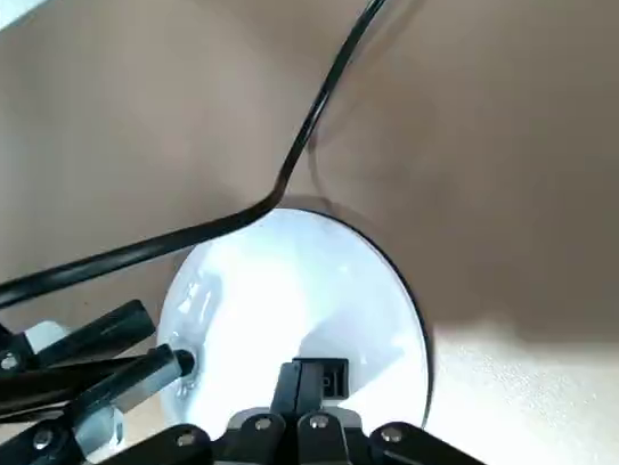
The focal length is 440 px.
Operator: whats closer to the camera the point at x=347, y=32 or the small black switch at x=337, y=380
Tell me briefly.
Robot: The small black switch at x=337, y=380 is nearer the lens.
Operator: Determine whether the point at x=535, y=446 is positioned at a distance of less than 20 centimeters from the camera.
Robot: Yes.
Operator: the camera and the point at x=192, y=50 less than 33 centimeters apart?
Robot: Yes.
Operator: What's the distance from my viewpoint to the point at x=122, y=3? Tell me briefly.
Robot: Depth: 29.0 centimeters.
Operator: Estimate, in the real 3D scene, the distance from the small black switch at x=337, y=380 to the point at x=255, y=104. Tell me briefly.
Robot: Best guess: 14.1 centimeters.
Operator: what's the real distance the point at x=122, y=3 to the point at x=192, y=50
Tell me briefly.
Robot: It comes to 7.8 centimeters.
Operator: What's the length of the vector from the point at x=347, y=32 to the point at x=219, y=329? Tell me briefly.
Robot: About 15.4 centimeters, straight-line.
